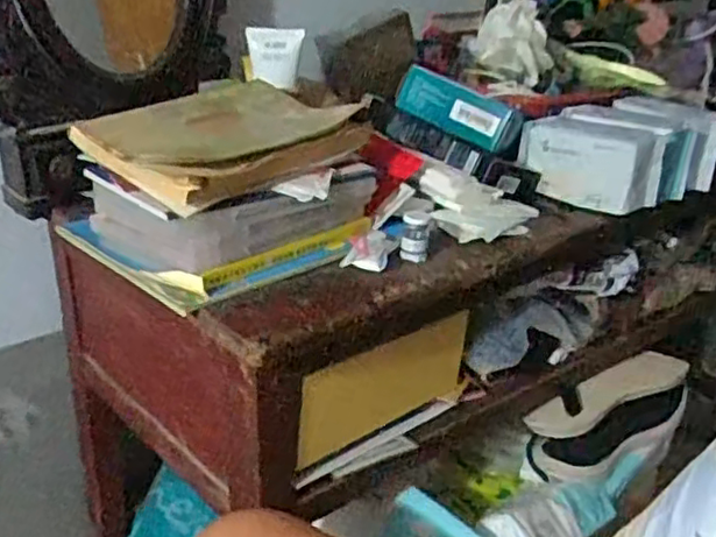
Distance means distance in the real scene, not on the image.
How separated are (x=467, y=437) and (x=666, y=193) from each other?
0.346 metres

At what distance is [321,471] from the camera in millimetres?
605

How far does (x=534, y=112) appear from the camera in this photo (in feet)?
2.674

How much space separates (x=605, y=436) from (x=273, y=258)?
47.4cm

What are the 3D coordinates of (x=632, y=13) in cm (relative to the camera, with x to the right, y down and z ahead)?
(36.7, -34.2, 103.5)

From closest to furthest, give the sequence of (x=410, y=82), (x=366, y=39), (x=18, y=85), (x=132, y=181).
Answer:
(x=132, y=181) < (x=18, y=85) < (x=410, y=82) < (x=366, y=39)

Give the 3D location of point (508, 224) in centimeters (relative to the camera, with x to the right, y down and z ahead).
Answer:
(13.7, -4.0, 69.8)

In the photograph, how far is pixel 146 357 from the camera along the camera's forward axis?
0.655 metres

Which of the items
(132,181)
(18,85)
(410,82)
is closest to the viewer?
(132,181)

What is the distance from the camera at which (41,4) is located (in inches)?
25.49

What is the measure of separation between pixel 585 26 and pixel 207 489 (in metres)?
0.787

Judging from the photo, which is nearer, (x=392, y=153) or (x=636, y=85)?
(x=392, y=153)

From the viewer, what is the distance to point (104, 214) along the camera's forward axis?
58.7 cm

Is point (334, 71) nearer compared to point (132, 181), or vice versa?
point (132, 181)

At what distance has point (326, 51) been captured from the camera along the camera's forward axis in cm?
91.0

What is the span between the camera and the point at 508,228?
697mm

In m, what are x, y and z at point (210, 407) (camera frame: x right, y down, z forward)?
(-0.117, 0.110, 0.584)

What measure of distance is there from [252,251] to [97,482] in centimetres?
47.1

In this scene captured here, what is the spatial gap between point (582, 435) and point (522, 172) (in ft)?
0.947

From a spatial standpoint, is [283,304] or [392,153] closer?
[283,304]

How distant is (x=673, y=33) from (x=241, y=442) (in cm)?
101.3

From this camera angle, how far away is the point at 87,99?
0.696 metres

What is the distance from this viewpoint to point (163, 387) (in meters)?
0.642
